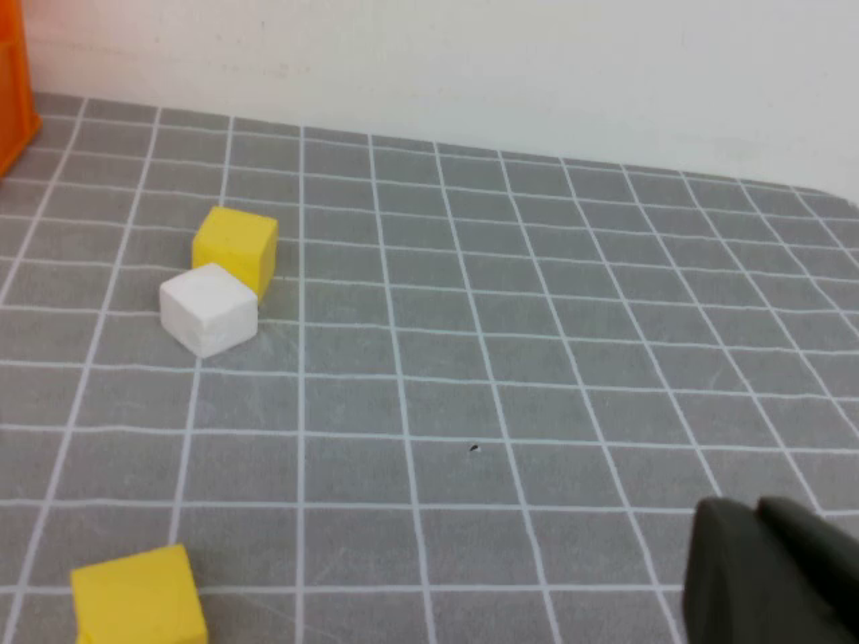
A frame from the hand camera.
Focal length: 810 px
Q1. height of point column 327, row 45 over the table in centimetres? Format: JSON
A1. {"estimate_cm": 6.1}

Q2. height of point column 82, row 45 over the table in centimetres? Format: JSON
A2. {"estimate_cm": 3.6}

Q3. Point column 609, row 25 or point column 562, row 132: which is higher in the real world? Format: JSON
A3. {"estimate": "point column 609, row 25"}

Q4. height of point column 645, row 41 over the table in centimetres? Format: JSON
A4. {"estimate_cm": 9.8}

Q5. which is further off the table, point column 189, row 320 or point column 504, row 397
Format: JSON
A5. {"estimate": "point column 189, row 320"}

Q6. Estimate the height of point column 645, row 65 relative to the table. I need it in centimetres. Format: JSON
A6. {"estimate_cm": 8.1}

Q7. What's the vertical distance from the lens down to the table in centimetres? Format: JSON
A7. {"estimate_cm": 28.1}

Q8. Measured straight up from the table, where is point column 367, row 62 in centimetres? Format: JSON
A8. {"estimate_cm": 5.4}

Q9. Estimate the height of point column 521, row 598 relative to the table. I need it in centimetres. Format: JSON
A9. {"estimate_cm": 0.0}

